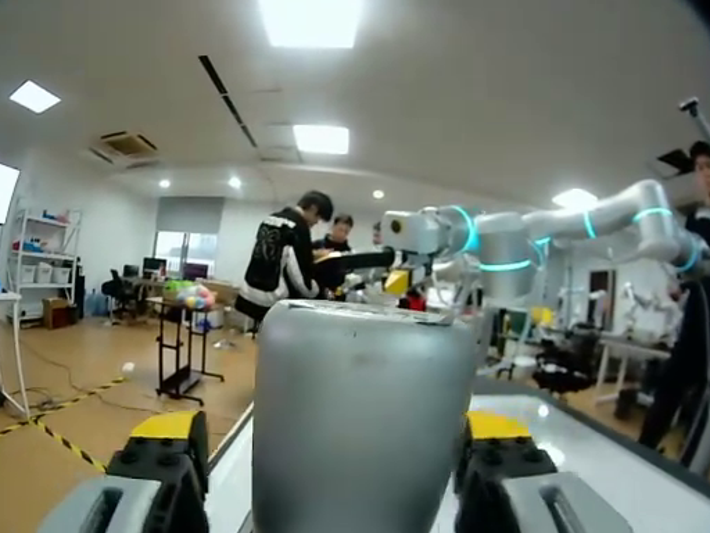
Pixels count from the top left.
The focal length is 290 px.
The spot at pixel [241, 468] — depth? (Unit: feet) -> 0.8
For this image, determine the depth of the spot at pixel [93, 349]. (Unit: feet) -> 6.9
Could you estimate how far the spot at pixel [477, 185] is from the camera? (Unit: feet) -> 12.8
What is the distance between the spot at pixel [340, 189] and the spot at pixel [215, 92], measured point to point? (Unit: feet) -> 8.7
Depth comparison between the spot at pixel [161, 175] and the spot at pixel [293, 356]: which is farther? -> spot at pixel [161, 175]
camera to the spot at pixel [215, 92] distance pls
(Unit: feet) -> 7.0
